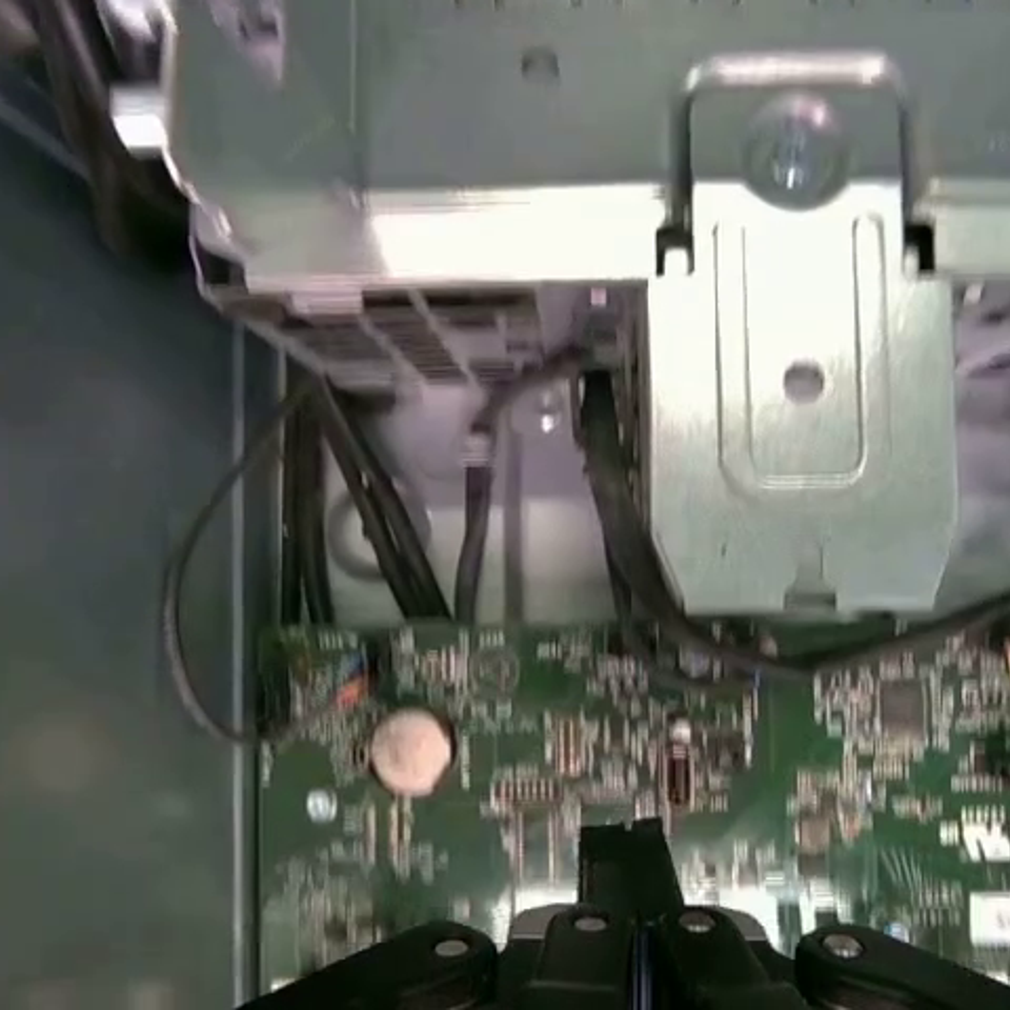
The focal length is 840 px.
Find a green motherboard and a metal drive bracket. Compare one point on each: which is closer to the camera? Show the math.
Green motherboard: pixel (914, 798), depth ≈ 20.9 cm
Metal drive bracket: pixel (802, 346), depth ≈ 13.2 cm
Depths: 13.2 < 20.9
Closer: metal drive bracket
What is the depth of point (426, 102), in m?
0.134
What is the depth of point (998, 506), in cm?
22.4
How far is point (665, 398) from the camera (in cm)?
13.2
